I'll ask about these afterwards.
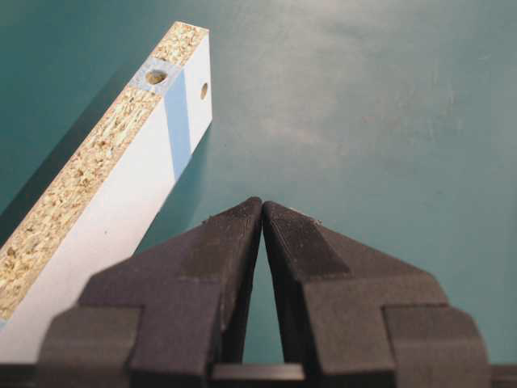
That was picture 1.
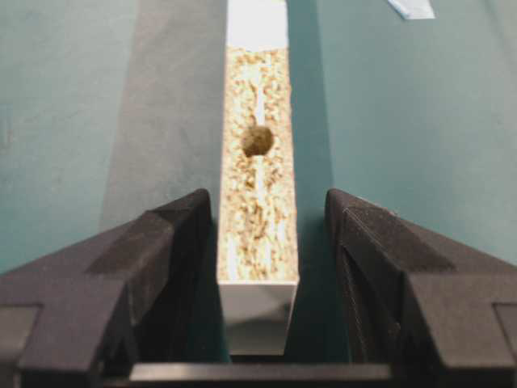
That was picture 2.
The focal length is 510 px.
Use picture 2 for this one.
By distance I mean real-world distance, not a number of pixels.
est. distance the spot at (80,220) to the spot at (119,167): 2 centimeters
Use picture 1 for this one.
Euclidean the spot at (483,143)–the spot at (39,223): 21 centimeters
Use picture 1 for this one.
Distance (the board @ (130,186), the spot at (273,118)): 10 centimeters
